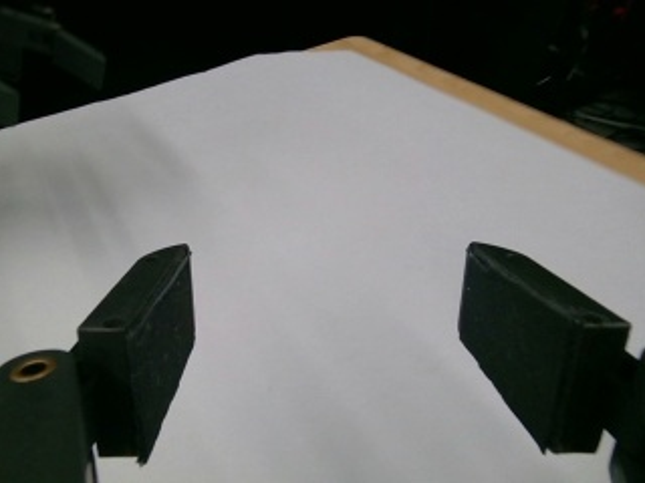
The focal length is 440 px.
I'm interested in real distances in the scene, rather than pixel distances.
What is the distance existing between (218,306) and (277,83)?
0.327m

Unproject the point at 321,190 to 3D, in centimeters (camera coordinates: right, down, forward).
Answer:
(-0.1, -4.3, 37.1)

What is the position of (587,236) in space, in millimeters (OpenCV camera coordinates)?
(192, -4, 332)

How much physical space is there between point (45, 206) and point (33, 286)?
0.092 m

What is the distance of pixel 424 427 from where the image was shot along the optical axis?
23.0 centimetres

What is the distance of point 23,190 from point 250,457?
31.6cm

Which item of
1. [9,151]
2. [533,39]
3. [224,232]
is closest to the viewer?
[224,232]

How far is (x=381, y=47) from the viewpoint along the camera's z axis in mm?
595

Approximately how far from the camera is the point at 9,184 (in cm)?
37.5

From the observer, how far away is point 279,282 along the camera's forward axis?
29.8 cm

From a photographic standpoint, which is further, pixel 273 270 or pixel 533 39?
pixel 533 39

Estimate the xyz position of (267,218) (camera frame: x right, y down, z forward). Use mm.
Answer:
(-44, -18, 345)

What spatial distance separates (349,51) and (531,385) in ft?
1.880

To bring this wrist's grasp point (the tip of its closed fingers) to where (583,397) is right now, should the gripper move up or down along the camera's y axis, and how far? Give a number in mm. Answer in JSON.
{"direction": "down", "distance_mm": 18}

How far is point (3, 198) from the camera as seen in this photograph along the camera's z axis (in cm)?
36.1

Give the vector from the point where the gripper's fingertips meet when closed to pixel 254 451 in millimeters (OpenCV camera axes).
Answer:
(-35, 100, 106)

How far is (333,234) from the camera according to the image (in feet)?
1.091

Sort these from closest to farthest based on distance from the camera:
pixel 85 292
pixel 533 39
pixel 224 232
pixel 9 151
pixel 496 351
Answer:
pixel 496 351 < pixel 85 292 < pixel 224 232 < pixel 9 151 < pixel 533 39

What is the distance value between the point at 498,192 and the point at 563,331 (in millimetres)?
320

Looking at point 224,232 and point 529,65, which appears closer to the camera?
point 224,232

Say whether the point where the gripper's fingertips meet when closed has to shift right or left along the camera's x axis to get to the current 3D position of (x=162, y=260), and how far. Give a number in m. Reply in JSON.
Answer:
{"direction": "left", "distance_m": 0.033}

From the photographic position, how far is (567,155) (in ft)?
1.328

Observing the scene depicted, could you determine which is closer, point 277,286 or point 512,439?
point 512,439

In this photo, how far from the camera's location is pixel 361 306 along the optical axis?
0.285 meters

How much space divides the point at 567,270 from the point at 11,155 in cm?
49.1

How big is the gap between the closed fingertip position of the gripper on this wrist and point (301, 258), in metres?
0.202

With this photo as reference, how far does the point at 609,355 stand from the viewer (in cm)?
7.0
